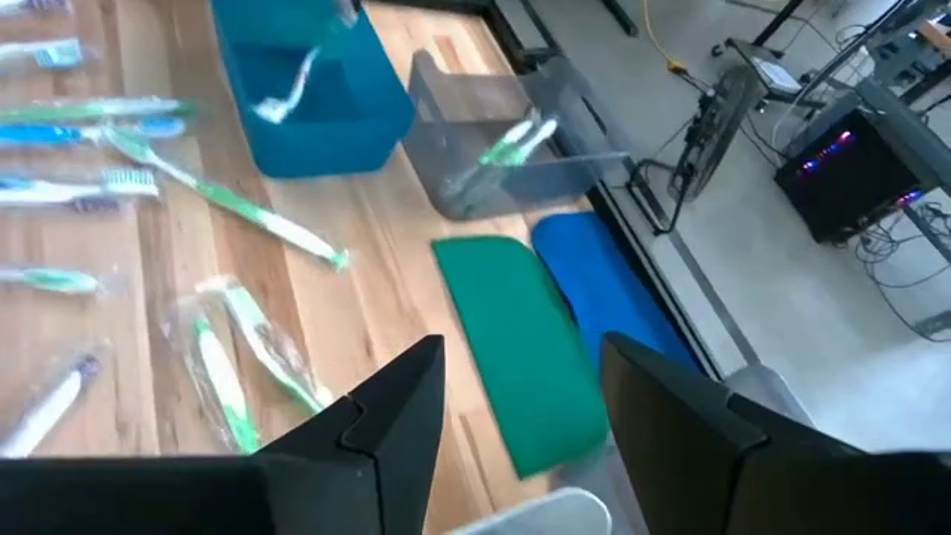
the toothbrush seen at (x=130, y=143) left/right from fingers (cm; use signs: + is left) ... +27
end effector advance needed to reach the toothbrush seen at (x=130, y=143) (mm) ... 261
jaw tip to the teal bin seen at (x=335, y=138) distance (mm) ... 310
